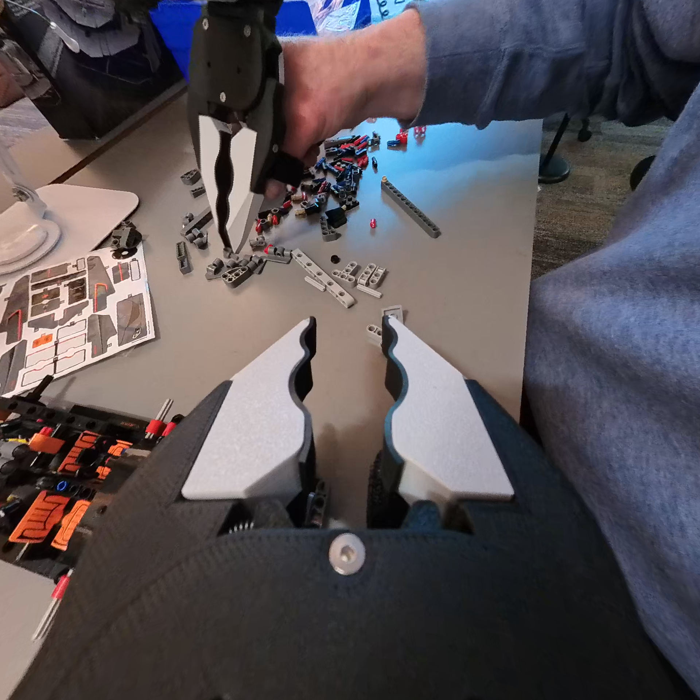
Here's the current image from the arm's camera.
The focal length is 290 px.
Along the camera's viewing axis, the surface at (2, 129) is 216.0 cm out.
In camera coordinates, the surface at (231, 361) has a depth of 23.1 cm.
Of the surface at (294, 557) and the surface at (497, 440), the one farther from the camera is the surface at (497, 440).
From the viewpoint of this photo, the surface at (592, 0) is 22.9 cm away.
The estimated depth of the surface at (91, 320) from the camera is 26.1 cm.
distance from the surface at (2, 129) to the surface at (294, 557) is roughly 370.1 cm
Along the camera's viewing axis, the surface at (51, 76) is 38.6 cm out.
